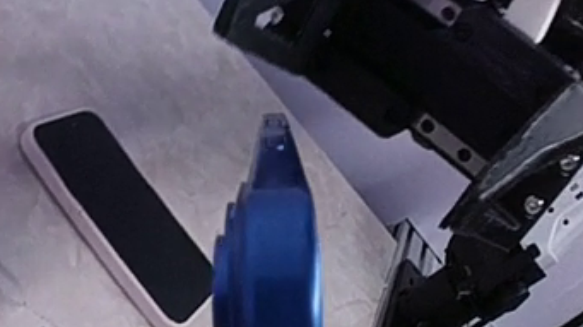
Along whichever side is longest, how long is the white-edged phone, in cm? 14.9
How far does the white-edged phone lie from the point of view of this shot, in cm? 35.0
